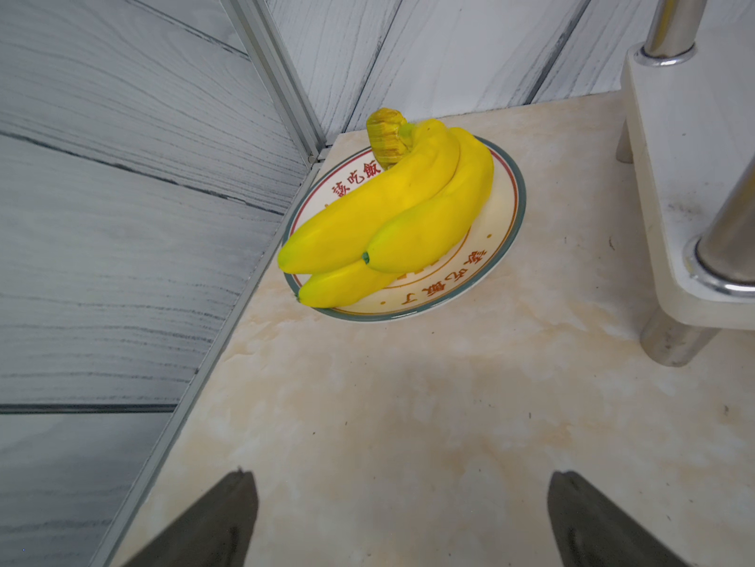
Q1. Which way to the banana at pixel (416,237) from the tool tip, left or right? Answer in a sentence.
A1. Horizontally, the banana at pixel (416,237) is offset from the gripper to the right.

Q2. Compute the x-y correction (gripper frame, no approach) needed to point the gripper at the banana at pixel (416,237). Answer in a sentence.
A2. To center the banana at pixel (416,237) on the tool axis, the gripper moves 1.5 centimeters right and 3.5 centimeters up.

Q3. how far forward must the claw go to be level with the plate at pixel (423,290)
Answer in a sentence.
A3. The forward distance from the fingertips along the tool axis to the plate at pixel (423,290) is 13.5 centimeters.

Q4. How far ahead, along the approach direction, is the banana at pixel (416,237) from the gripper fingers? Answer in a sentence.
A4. To be level with the banana at pixel (416,237), the gripper must still advance 11.9 centimeters.

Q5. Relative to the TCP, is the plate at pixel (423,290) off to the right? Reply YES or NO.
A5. YES

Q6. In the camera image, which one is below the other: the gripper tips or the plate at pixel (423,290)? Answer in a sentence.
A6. The gripper tips appear below the plate at pixel (423,290) in the camera image.

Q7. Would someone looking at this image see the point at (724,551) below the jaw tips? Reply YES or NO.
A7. YES.

